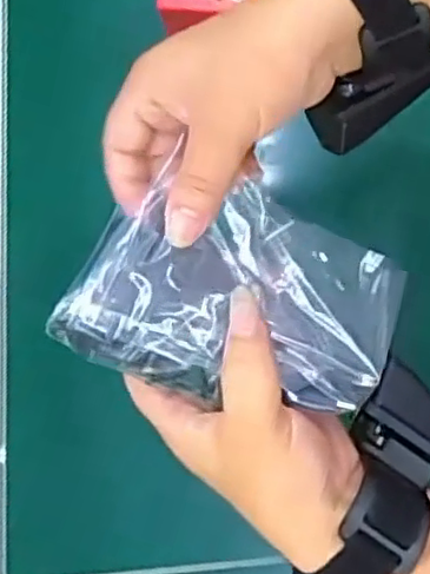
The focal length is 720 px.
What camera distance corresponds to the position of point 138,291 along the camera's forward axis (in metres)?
0.303

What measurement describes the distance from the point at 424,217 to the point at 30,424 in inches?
13.22

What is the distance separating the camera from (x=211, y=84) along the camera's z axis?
0.279 m

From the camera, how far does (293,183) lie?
0.556m

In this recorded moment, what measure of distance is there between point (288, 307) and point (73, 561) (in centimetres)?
32.1

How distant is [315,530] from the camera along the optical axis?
1.035 ft

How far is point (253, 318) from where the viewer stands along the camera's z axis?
11.95 inches

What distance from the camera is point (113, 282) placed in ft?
0.986

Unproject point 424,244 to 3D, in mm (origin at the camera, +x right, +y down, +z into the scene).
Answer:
(167, -34, 567)

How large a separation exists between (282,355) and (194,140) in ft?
0.316

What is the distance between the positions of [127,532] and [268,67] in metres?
0.395

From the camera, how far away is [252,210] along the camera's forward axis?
0.993 ft

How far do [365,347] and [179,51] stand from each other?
142 millimetres

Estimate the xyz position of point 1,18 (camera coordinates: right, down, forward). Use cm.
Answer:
(-17.0, -21.4, 56.6)

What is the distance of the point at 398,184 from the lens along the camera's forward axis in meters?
0.557

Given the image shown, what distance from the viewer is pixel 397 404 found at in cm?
34.1

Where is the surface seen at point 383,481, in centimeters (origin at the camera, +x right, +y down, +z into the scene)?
(7.5, 8.2, 33.3)
